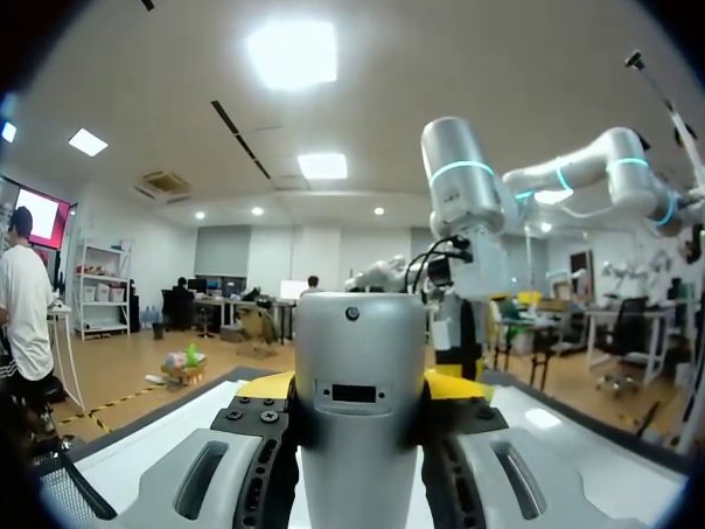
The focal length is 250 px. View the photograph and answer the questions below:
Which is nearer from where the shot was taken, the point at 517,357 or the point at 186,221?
the point at 517,357

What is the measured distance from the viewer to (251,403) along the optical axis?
74 millimetres

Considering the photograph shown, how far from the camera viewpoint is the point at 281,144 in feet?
8.42

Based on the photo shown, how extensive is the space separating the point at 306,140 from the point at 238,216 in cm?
288.8

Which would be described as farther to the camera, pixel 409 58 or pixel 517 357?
pixel 517 357

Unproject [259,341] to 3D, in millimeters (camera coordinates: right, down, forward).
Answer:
(-1534, 1254, 3728)

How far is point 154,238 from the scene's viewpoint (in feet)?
12.91

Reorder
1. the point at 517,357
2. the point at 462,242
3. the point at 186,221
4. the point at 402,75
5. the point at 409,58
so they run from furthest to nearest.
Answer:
1. the point at 186,221
2. the point at 517,357
3. the point at 402,75
4. the point at 409,58
5. the point at 462,242

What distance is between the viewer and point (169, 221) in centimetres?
435.6

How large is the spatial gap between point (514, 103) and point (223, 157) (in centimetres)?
333.3

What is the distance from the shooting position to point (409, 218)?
4829 mm

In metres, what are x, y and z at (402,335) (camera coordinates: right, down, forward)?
(0.016, 0.023, 0.075)

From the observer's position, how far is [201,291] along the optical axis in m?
4.84

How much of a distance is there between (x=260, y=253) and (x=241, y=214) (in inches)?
36.57

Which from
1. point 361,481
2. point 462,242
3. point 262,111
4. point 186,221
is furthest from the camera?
point 186,221

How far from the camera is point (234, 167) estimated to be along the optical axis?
2.98 m

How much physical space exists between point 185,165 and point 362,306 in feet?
12.36

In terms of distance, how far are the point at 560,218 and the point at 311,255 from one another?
4.93 meters

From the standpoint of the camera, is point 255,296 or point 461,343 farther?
point 255,296

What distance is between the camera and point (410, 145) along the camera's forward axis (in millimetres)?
2587

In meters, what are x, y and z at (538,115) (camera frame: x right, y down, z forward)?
(1.785, -1.483, 1.557)

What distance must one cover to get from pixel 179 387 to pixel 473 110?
3826 mm

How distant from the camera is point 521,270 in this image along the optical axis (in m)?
3.84
